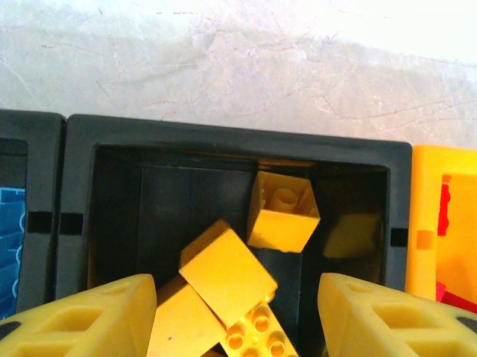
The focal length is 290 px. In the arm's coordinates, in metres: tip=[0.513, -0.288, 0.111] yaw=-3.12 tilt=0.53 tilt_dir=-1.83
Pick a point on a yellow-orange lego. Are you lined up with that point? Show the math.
Yellow-orange lego: pixel (284, 216)
Where the gripper would land: (220, 258)
Gap right in the picture ≈ 0.032 m
Gap up in the picture ≈ 0.020 m
Picture right, in the arm's axes = (cos(yaw), sin(yaw)) = (cos(-3.12), sin(-3.12)) = (-1.000, -0.022)
Picture up, in the arm's axes = (-sin(yaw), cos(yaw)) = (0.022, -1.000)
Move = gap right * picture right + gap up * picture up = 0.032 * (-1.000, -0.022) + 0.020 * (0.022, -1.000) = (-0.032, -0.021) m
New position = tip + move = (0.513, -0.288) + (-0.032, -0.021) = (0.481, -0.309) m
Distance to move = sqrt((-0.032)^2 + (-0.021)^2) = 0.038 m
Lined up (within 0.02 m)? 0.038 >= 0.02, so no
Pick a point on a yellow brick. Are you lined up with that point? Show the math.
Yellow brick: pixel (188, 329)
Where the gripper would land: (220, 258)
Gap right in the picture ≈ -0.015 m
Gap up in the picture ≈ -0.033 m
Picture right, in the arm's axes = (cos(yaw), sin(yaw)) = (cos(-3.12), sin(-3.12)) = (-1.000, -0.022)
Picture up, in the arm's axes = (-sin(yaw), cos(yaw)) = (0.022, -1.000)
Move = gap right * picture right + gap up * picture up = -0.015 * (-1.000, -0.022) + (-0.033) * (0.022, -1.000) = (0.014, 0.033) m
New position = tip + move = (0.513, -0.288) + (0.014, 0.033) = (0.527, -0.255) m
Distance to move = sqrt(0.014^2 + 0.033^2) = 0.036 m
Lined up (within 0.02 m)? 0.036 >= 0.02, so no
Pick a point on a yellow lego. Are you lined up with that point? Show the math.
Yellow lego: pixel (226, 274)
Where the gripper would land: (220, 258)
Gap right in the picture ≈ 0.003 m
Gap up in the picture ≈ -0.007 m
Picture right, in the arm's axes = (cos(yaw), sin(yaw)) = (cos(-3.12), sin(-3.12)) = (-1.000, -0.022)
Picture up, in the arm's axes = (-sin(yaw), cos(yaw)) = (0.022, -1.000)
Move = gap right * picture right + gap up * picture up = 0.003 * (-1.000, -0.022) + (-0.007) * (0.022, -1.000) = (-0.003, 0.007) m
New position = tip + move = (0.513, -0.288) + (-0.003, 0.007) = (0.510, -0.281) m
Distance to move = sqrt((-0.003)^2 + 0.007^2) = 0.008 m
Lined up (within 0.02 m)? 0.008 < 0.02, so yes
